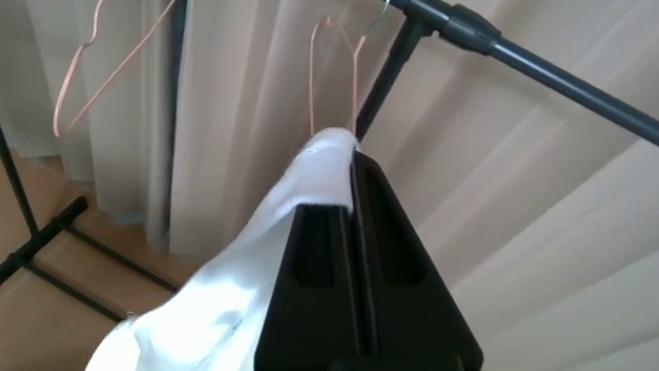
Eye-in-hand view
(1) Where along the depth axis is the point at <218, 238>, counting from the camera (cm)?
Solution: About 124.5 centimeters.
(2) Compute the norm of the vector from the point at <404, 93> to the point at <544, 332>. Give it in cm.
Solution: Best guess: 67.7 centimeters.
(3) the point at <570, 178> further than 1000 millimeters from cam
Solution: No
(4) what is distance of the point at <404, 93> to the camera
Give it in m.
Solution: Close to 0.693 meters.
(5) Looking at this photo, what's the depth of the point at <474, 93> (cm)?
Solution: The camera is 64.1 centimeters from the point at <474, 93>.
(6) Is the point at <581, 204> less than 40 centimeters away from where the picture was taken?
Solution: No
